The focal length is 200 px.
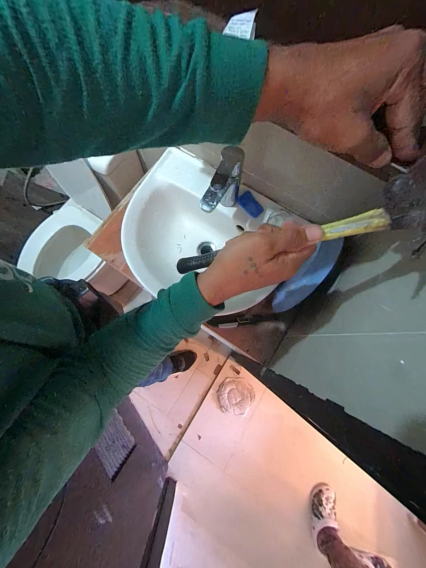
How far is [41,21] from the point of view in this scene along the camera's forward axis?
12.5 centimetres

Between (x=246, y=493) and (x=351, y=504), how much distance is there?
493 mm

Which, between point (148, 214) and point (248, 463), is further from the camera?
point (248, 463)

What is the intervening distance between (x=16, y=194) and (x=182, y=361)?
121.6cm

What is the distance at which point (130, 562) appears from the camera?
1.727 feet

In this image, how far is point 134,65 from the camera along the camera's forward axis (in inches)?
5.63

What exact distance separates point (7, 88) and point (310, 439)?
192.7 centimetres

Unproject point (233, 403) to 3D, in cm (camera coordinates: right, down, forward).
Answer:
(11.2, 63.8, 108.4)

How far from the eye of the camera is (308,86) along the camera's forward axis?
159 mm

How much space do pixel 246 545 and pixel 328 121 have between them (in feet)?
4.314

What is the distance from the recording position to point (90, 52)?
0.136 m

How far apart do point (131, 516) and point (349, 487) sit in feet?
3.591

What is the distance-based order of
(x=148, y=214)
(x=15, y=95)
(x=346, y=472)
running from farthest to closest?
(x=346, y=472), (x=148, y=214), (x=15, y=95)

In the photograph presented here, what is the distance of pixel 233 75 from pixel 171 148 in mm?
501

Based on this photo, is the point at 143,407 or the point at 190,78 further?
the point at 143,407

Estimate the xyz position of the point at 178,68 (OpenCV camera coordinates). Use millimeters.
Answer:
(-25, -157, 148)

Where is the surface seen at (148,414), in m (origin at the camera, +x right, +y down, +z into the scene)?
(-0.333, 0.674, 1.047)

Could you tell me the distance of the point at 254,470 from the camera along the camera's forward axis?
119.1 centimetres

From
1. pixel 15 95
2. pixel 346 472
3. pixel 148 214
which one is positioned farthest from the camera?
pixel 346 472

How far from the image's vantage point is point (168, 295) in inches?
10.53

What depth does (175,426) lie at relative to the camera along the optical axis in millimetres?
1027

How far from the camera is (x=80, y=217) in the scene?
0.941 metres

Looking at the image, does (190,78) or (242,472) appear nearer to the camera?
(190,78)
